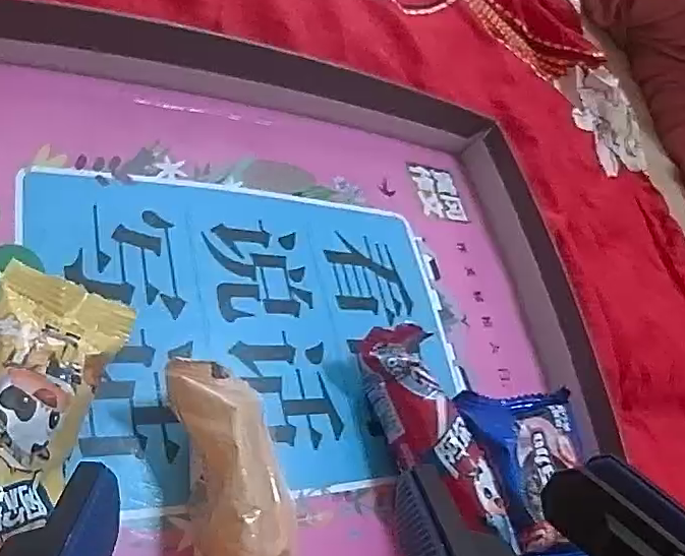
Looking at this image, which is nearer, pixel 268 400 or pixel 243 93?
pixel 268 400

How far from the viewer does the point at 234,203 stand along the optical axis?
230 millimetres

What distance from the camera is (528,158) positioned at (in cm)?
37.1

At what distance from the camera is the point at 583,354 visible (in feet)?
0.91

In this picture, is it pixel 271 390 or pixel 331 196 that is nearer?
pixel 271 390

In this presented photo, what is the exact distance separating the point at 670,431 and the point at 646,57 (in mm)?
525

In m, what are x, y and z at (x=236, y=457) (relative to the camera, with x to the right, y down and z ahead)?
(-0.026, 0.045, 0.152)

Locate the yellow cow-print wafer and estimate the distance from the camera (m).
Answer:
(27, 423), 0.130 m

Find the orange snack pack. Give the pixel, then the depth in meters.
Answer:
(236, 504), 0.148 meters

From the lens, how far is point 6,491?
11.8 centimetres

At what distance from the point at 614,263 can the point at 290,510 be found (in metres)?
0.32

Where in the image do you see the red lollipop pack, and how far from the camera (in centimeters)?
[424,423], 20.2 centimeters

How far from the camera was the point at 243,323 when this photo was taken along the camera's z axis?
20.7 cm

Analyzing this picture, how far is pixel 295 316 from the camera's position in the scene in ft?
0.72

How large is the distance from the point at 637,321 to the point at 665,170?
32.2cm

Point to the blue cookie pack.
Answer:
(536, 469)

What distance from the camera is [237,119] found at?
25.3 cm

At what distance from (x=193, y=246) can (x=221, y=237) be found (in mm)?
12

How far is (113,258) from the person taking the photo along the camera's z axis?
0.19m

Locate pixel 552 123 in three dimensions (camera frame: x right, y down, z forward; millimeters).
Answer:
(151, -110, 423)

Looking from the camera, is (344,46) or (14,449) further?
(344,46)
